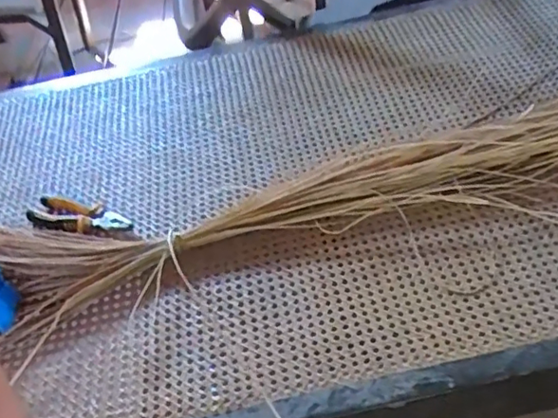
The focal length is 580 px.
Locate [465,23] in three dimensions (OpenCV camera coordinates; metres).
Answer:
(0.333, -0.332, 1.030)

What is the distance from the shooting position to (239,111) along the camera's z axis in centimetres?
95.5

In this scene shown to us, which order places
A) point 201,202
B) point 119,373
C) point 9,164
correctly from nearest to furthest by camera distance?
point 119,373 < point 201,202 < point 9,164

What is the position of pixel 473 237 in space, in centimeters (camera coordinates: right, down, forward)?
(23.5, 3.4, 69.4)

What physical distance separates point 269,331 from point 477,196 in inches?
12.21

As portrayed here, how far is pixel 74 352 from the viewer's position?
0.669 m

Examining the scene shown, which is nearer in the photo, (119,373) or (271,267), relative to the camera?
(119,373)

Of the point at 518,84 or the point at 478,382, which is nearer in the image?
the point at 478,382

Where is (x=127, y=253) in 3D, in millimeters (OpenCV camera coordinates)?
(-190, 56, 737)

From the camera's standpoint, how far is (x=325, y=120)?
2.959 feet

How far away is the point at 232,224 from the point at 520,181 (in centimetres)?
37.2

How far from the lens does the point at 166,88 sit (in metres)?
1.037

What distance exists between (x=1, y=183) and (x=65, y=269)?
289mm

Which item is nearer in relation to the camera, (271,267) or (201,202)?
(271,267)

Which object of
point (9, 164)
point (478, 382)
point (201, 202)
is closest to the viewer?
point (478, 382)

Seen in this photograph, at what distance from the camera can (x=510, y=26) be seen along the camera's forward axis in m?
1.026

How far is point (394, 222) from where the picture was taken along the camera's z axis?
28.68 inches

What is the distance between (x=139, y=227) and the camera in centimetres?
80.4

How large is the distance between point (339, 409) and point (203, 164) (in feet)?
1.467

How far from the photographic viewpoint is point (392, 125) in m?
0.868

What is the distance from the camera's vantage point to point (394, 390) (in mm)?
579

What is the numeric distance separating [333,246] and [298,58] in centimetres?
44.6

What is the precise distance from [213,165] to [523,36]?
1.902 feet
